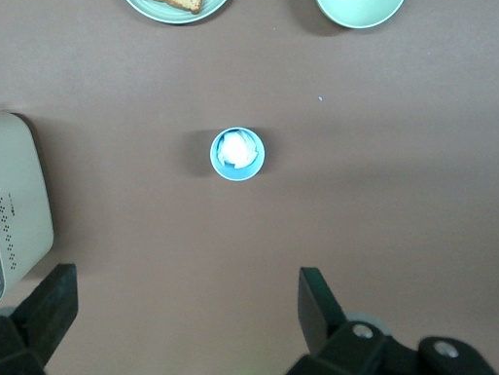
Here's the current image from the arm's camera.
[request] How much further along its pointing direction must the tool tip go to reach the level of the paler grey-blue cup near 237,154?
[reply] 0.441 meters.
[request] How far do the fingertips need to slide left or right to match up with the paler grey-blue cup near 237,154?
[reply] Right 0.050 meters.
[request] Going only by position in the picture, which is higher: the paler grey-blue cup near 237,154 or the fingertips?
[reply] The paler grey-blue cup near 237,154.
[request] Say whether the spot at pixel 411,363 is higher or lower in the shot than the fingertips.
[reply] Lower.
